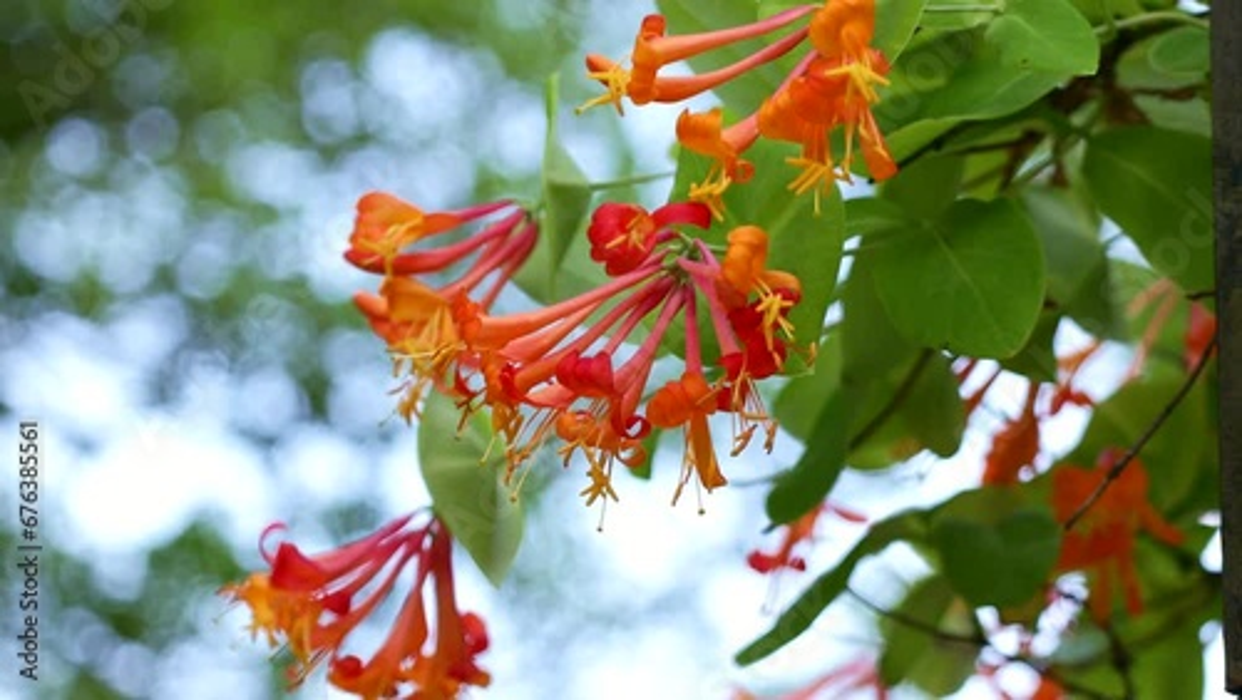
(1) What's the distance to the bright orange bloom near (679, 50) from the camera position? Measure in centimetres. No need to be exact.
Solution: The camera is 59 centimetres from the bright orange bloom near (679, 50).
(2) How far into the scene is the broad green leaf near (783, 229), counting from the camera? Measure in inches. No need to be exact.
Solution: It's roughly 24 inches from the lens.
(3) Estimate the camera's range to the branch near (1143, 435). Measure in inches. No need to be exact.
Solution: Estimated at 27 inches.
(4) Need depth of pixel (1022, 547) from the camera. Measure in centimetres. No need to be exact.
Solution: I'd say 72 centimetres.
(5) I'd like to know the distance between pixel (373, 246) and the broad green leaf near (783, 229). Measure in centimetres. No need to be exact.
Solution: I get 10 centimetres.
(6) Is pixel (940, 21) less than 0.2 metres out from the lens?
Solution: no
